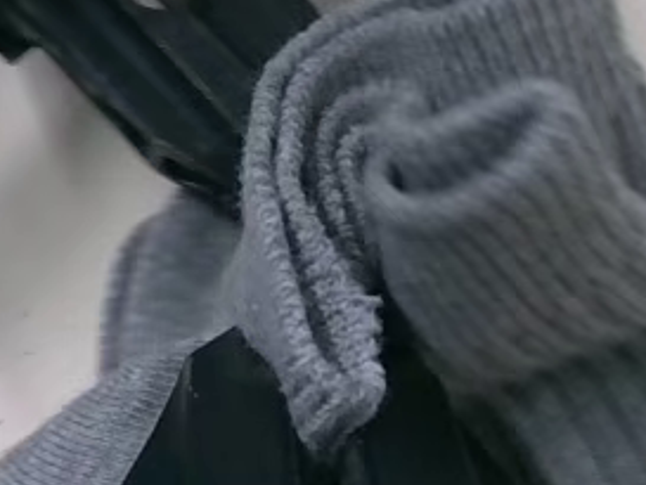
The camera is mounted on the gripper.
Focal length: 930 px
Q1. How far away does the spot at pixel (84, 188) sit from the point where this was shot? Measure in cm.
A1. Roughly 19.9 cm from the viewpoint.

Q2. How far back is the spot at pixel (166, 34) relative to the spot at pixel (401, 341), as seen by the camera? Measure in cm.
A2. It's 5.8 cm deeper.

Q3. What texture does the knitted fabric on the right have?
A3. It has a ribbed texture with raised parallel lines.

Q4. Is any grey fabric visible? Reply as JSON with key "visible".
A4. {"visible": true}

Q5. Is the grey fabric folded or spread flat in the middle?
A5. The grey fabric is folded over in layers in the middle.

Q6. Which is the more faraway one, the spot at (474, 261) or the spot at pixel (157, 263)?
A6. The spot at pixel (157, 263).

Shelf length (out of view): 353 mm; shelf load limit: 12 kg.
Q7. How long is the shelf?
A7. 353 mm

